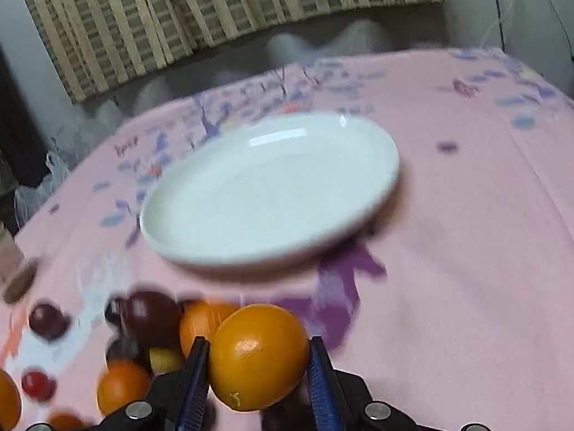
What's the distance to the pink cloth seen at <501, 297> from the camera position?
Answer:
The depth is 17.4 cm.
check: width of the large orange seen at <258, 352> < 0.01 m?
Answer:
No
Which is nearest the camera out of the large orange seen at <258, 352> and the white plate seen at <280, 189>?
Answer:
The large orange is nearer.
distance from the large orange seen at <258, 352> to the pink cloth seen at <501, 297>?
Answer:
Roughly 16.7 cm in a straight line.
